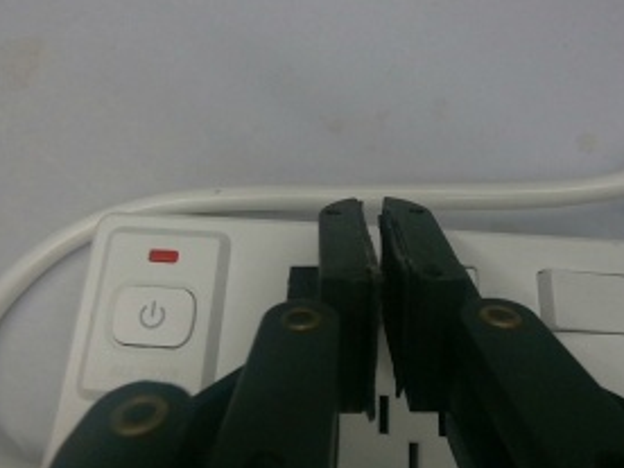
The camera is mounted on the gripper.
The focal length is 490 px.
Operator: For a two-finger grasp, how wide is the button seen at x=152, y=308? Give it in centimetres.
Robot: The button seen at x=152, y=308 is approximately 1.8 centimeters in width.
